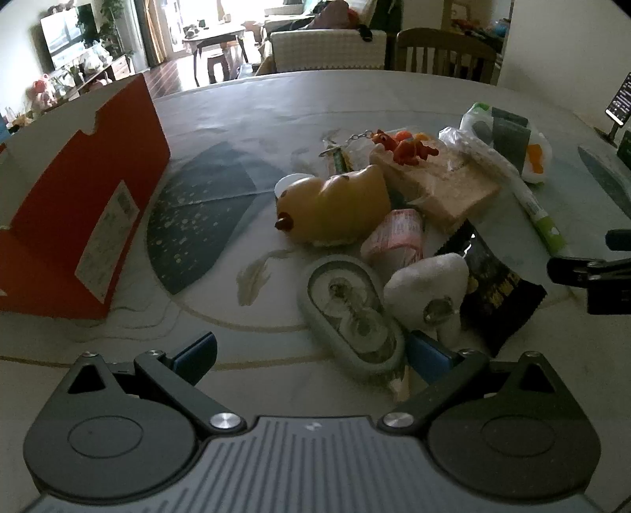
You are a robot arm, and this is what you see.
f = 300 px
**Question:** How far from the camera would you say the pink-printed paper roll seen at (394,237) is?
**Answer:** ~16.4 cm

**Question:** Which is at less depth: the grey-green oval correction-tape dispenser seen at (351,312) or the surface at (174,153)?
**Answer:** the grey-green oval correction-tape dispenser seen at (351,312)

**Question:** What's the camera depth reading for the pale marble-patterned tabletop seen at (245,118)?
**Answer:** ~33.5 cm

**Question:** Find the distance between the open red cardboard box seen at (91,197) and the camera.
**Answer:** ~16.4 cm

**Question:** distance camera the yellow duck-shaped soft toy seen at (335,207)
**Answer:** ~17.9 cm

